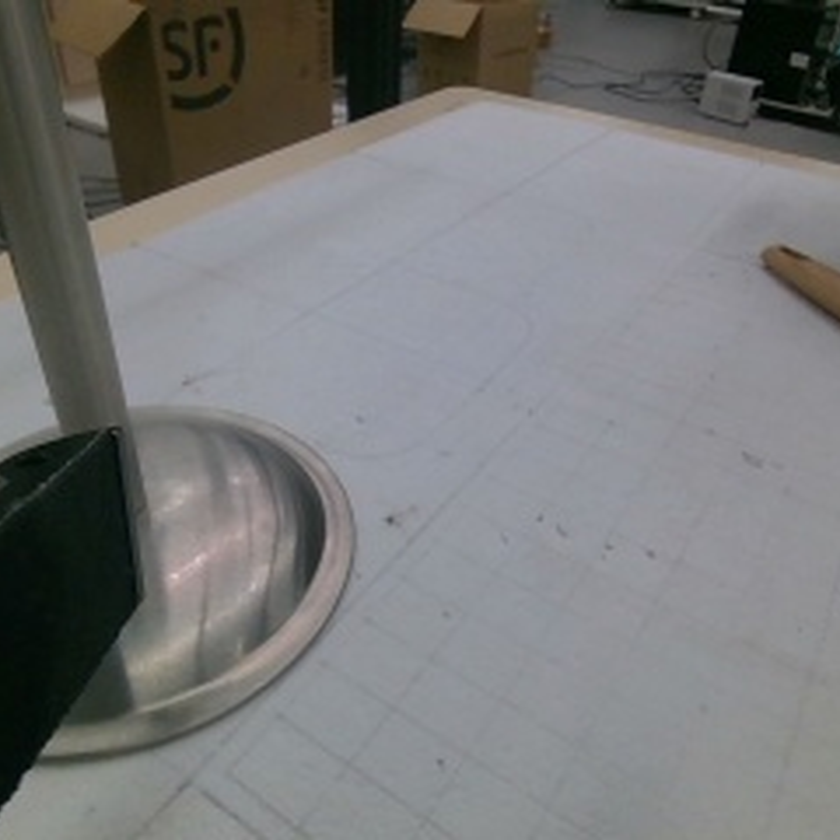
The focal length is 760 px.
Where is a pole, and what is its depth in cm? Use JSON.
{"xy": [36, 211], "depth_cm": 17.7}
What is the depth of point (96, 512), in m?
0.083
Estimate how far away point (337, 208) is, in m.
0.484
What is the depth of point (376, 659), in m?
0.219
